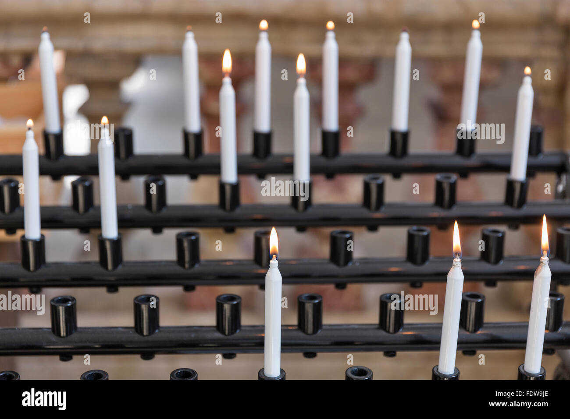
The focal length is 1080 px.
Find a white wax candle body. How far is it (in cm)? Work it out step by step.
Location: (272, 321)
Endpoints: (272, 376), (273, 259)
Span in the image = √((273 - 272)² + (376 - 259)²) = 117 px
Physical span ≈ 12.1 cm
Distance from the camera = focal length · physical span / span in the image = 1080 · 12.1 / 117 = 111.7 cm
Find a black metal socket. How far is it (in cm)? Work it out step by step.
Location: (63, 315)
Endpoints: (63, 295), (63, 337)
Span in the image = 337 - 295 = 42 px
Physical span ≈ 4.8 cm
Distance from the camera = focal length · physical span / span in the image = 1080 · 4.8 / 42 = 123.4 cm
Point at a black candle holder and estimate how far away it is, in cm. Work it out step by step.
Location: (33, 252)
Endpoints: (32, 271), (33, 239)
Span in the image = √((33 - 32)² + (271 - 239)²) = 32 px
Physical span ≈ 3.8 cm
Distance from the camera = focal length · physical span / span in the image = 1080 · 3.8 / 32 = 128.2 cm
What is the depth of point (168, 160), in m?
1.34
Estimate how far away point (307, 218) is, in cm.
132.4
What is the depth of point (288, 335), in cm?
124.4
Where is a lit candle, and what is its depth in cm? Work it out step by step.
Location: (539, 308)
Endpoints: (532, 373), (545, 215)
Span in the image = √((545 - 532)² + (373 - 215)²) = 159 px
Physical span ≈ 16.5 cm
Distance from the camera = focal length · physical span / span in the image = 1080 · 16.5 / 159 = 112.1 cm
